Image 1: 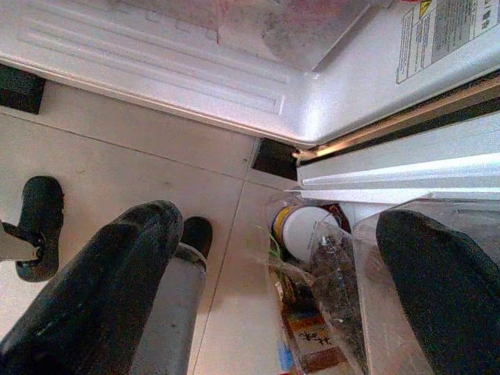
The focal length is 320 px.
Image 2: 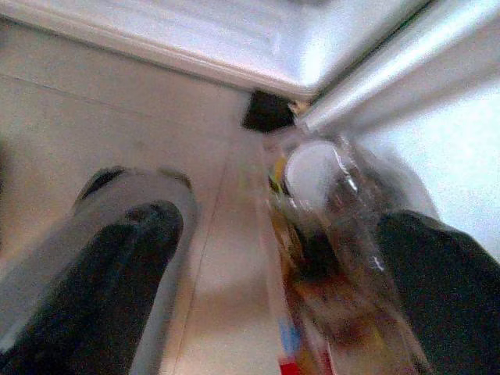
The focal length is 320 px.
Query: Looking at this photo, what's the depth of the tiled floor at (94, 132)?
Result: ~52.7 centimeters
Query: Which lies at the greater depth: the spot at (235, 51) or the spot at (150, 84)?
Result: the spot at (150, 84)
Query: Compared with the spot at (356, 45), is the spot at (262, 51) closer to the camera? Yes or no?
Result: no
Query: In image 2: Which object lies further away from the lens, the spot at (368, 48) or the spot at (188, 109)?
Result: the spot at (188, 109)
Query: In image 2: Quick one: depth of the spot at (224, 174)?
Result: ~56.8 centimeters
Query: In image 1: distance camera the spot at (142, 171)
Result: ~62.0 centimeters
